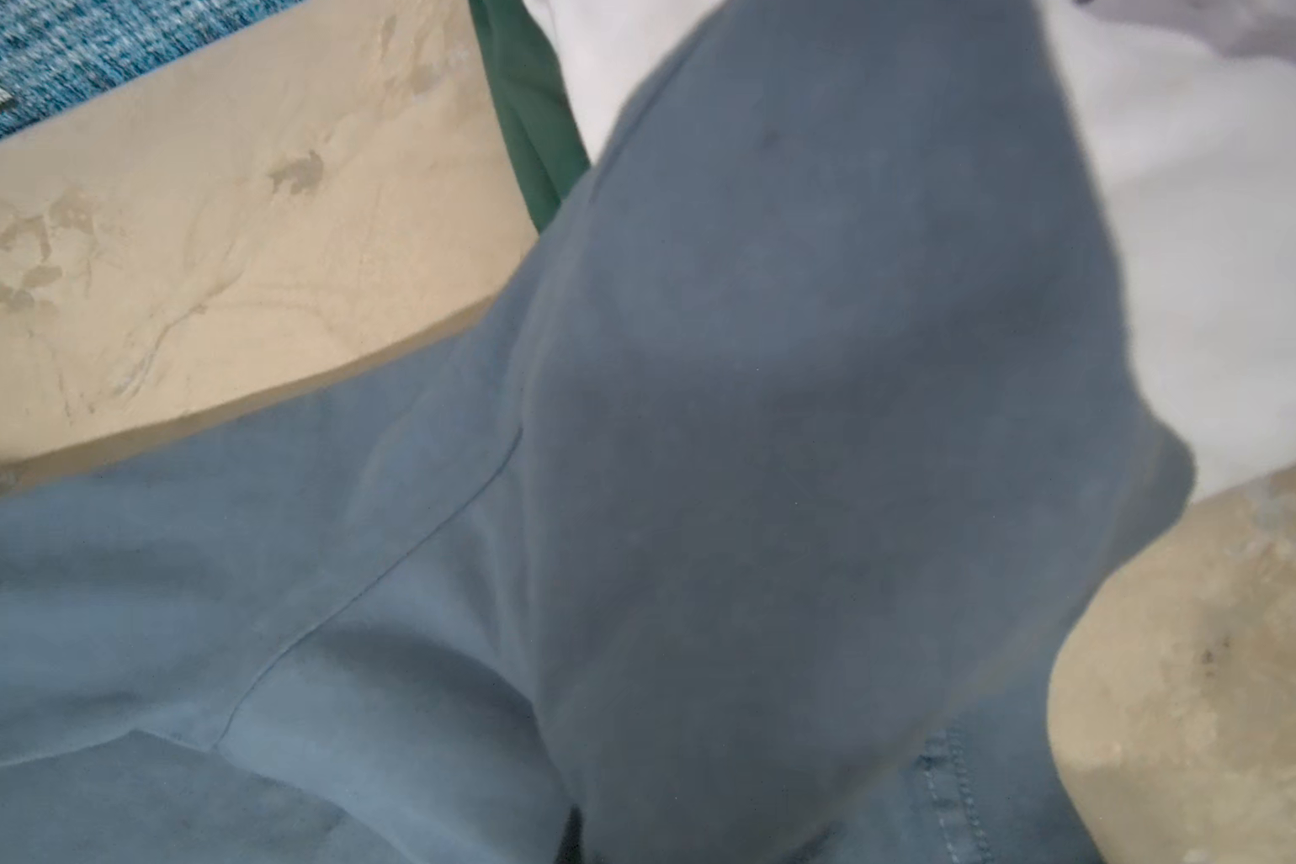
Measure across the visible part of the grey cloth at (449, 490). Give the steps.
True size: about 33.5 cm
Edges: (39, 490), (1187, 490)
Apparent size = 1187 - 39 = 1148 px
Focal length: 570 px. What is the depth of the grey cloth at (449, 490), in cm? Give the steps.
Depth = focal length * true size / apparent size = 570 * 33.5 / 1148 = 16.6 cm
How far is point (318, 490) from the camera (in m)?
0.190
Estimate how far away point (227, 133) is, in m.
0.222
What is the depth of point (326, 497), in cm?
18.8
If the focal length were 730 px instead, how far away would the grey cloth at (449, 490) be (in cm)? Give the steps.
Depth = focal length * true size / apparent size = 730 * 33.5 / 1148 = 21.3 cm
